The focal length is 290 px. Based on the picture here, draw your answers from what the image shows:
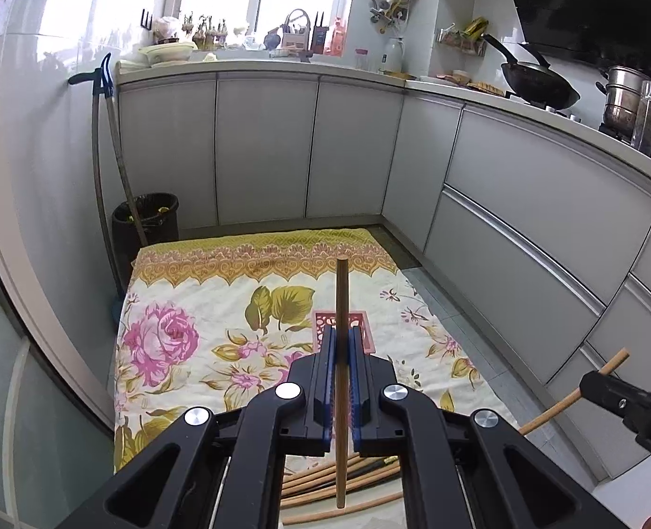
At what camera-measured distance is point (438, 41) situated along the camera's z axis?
1.179 metres

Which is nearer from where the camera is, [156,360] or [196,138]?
[156,360]

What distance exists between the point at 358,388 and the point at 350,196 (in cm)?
134.8

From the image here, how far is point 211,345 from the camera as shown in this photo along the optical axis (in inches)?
17.48

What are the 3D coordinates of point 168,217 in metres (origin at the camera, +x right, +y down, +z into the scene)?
(-0.524, -0.154, 0.862)

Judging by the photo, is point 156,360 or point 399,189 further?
point 399,189

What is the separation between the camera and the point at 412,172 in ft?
3.900

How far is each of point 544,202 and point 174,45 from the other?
1449mm

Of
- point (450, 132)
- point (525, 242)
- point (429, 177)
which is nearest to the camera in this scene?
point (525, 242)

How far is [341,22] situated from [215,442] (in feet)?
6.371

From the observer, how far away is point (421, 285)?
45.84 inches

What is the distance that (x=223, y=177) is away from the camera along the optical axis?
1110 millimetres

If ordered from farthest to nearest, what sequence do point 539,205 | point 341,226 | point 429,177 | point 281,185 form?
point 341,226
point 281,185
point 429,177
point 539,205

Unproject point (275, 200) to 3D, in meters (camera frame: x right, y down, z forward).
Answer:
(-0.221, -0.281, 1.258)

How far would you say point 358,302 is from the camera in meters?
0.572

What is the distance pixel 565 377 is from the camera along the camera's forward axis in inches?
22.27

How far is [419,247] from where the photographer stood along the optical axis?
1223mm

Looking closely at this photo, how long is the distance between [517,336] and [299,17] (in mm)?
1874

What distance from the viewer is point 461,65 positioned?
129.1 cm

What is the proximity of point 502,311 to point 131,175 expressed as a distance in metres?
1.460

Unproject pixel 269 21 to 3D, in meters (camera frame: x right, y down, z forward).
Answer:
(-0.359, -1.428, 1.248)

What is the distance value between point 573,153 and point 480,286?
0.551m
